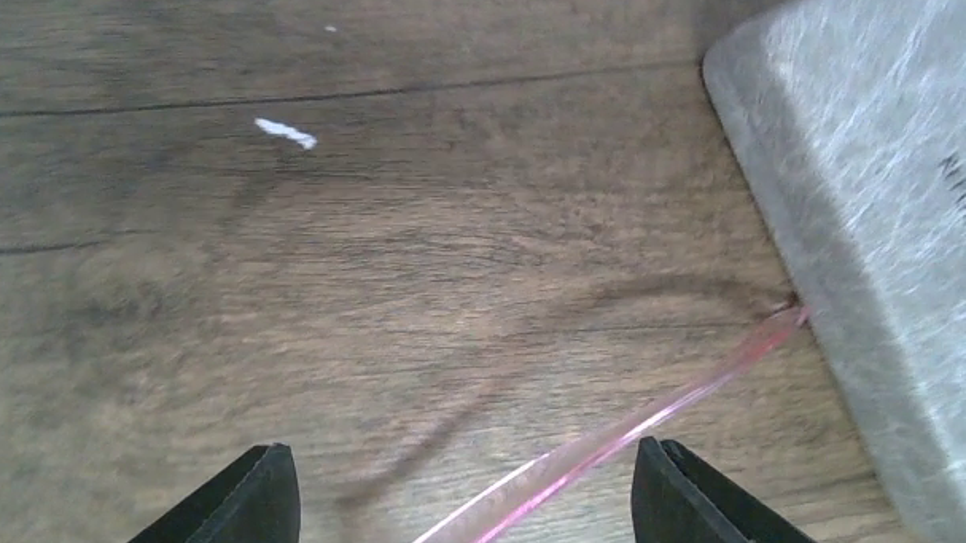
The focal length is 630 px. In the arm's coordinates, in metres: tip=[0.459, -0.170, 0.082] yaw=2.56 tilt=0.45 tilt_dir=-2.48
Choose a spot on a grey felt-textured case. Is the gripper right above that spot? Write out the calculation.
Grey felt-textured case: at (836, 91)
Going straight down, the gripper lands at: (426, 380)
Gap right in the picture ≈ 0.093 m
Gap up in the picture ≈ 0.070 m
Picture right, in the arm's axes = (cos(yaw), sin(yaw)) = (cos(2.56), sin(2.56)) = (-0.836, 0.549)
Picture up, in the arm's axes = (-sin(yaw), cos(yaw)) = (-0.549, -0.836)
Move = gap right × picture right + gap up × picture up = 0.093 × (-0.836, 0.549) + 0.070 × (-0.549, -0.836) = (-0.116, -0.007) m
Goal = tip + move = (0.459, -0.170) + (-0.116, -0.007) = (0.343, -0.177) m
Distance to move = √((-0.116)² + (-0.007)²) = 0.116 m
Lined up (within 0.02 m)? 0.116 ≥ 0.02, so no
